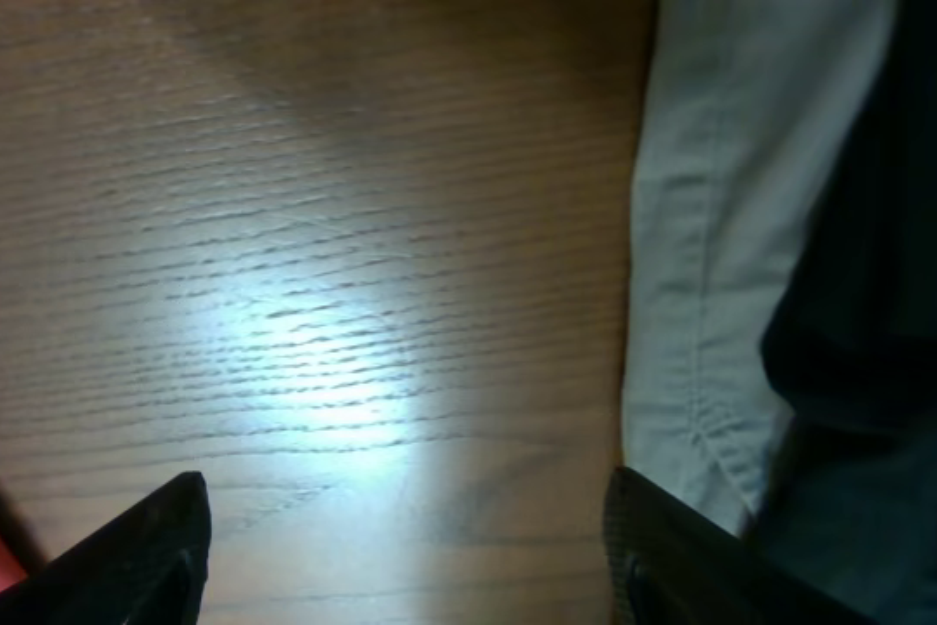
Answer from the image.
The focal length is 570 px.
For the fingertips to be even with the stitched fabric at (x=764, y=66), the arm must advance 86 mm.
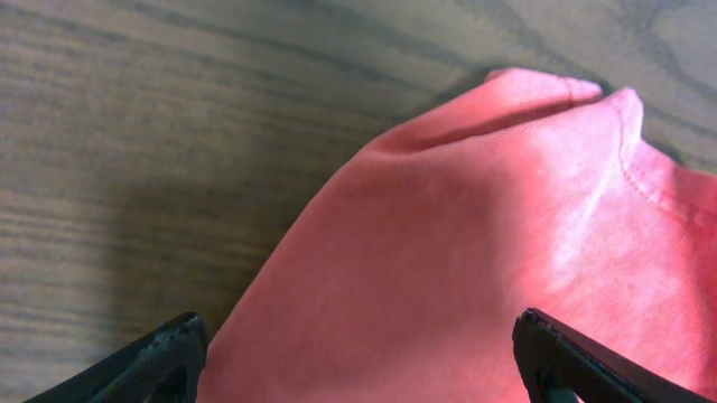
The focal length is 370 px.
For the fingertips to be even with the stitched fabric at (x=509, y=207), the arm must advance 46 mm.
